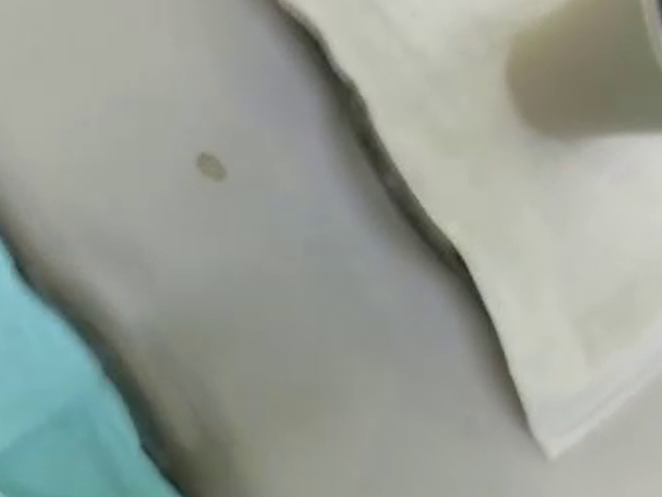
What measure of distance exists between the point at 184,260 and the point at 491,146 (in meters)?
0.17

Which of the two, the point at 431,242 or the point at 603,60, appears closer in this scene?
the point at 603,60

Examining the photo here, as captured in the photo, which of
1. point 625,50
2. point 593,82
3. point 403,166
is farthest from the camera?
point 403,166

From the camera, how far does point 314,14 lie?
344 millimetres

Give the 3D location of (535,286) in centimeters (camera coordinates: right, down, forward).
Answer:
(11.0, 1.9, 38.2)

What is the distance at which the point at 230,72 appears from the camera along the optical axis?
0.35 meters

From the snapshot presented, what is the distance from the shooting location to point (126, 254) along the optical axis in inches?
13.83

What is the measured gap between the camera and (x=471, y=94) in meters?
0.37

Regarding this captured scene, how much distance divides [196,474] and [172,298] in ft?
0.31

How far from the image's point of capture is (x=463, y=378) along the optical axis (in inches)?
15.22

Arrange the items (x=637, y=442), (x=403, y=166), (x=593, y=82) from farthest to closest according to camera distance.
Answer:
(x=637, y=442) > (x=403, y=166) > (x=593, y=82)

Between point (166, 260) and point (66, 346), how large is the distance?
2.57 inches

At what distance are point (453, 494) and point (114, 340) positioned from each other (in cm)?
20.5

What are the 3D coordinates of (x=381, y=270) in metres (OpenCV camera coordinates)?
(0.026, 0.011, 0.375)

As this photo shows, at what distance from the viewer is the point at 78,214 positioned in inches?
13.61

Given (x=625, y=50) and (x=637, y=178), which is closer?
(x=625, y=50)

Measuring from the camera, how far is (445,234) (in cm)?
37.0

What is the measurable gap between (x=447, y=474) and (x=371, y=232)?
14.1 cm

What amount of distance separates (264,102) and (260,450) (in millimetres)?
179

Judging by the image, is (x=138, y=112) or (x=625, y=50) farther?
(x=138, y=112)

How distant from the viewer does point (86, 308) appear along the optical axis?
0.35 m

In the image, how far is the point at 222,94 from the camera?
0.35 meters

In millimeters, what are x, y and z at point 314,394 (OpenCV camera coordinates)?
(-8, 75, 372)
